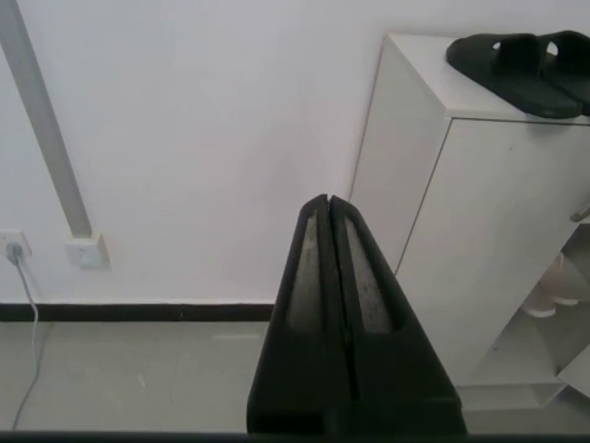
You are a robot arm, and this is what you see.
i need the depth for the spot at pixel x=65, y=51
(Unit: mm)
About 546 mm.
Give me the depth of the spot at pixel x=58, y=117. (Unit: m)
About 0.603 m.
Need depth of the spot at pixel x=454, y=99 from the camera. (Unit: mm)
About 380 mm.
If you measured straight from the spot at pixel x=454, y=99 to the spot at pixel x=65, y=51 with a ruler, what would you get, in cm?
About 50.1 cm.
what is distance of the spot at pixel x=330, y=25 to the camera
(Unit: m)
About 0.546 m.
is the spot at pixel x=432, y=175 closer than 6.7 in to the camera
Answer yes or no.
No.
